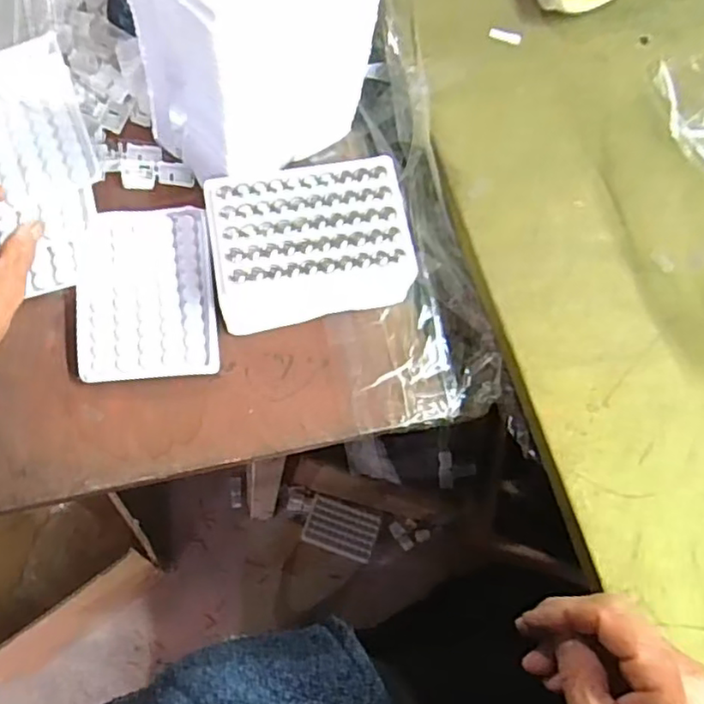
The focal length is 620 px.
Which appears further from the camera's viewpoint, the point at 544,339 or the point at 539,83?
the point at 539,83

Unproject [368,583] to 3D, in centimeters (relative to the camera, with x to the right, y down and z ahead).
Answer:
(2.4, 40.3, 104.8)

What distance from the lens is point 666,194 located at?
1.572ft

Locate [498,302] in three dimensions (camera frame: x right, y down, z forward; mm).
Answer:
(90, -29, 428)

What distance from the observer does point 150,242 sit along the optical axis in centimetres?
44.2

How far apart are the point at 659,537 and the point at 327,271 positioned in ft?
0.821

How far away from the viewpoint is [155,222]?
44.7 cm

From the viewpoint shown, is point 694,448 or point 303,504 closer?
point 694,448

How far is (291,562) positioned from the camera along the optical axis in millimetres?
1052

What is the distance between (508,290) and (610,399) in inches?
3.64

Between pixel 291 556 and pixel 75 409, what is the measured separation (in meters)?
0.739

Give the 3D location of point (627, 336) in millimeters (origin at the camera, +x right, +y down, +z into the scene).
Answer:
(169, -6, 429)

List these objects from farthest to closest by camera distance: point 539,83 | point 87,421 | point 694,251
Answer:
1. point 539,83
2. point 694,251
3. point 87,421

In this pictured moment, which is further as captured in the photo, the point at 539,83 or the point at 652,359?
the point at 539,83

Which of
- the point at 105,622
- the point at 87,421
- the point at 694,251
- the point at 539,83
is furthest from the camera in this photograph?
the point at 105,622

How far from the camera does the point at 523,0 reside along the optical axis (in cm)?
54.0

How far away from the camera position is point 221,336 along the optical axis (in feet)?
1.408

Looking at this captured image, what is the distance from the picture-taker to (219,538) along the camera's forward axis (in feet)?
3.374

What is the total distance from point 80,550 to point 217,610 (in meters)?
0.260

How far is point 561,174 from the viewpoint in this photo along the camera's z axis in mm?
478

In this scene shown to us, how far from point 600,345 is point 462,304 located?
3.65 inches

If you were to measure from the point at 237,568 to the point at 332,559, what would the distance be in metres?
0.166

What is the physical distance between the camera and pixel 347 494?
39.78 inches
